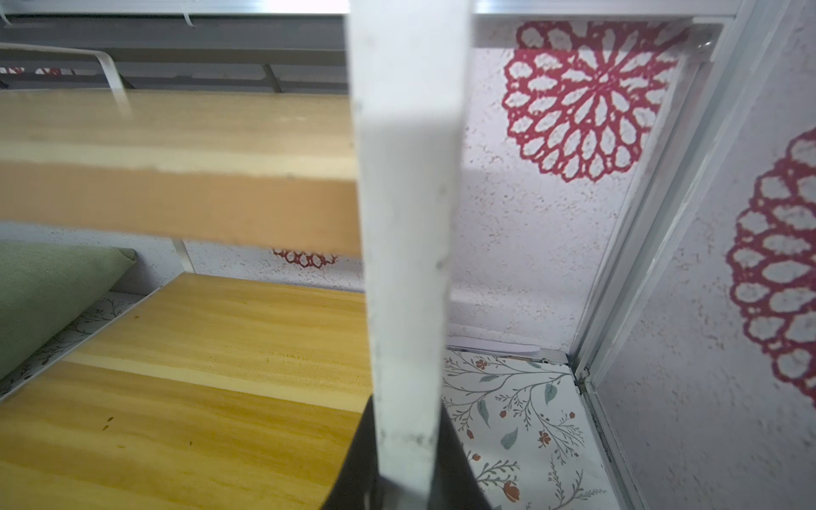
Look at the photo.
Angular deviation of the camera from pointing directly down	58 deg
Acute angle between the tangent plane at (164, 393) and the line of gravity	79 deg
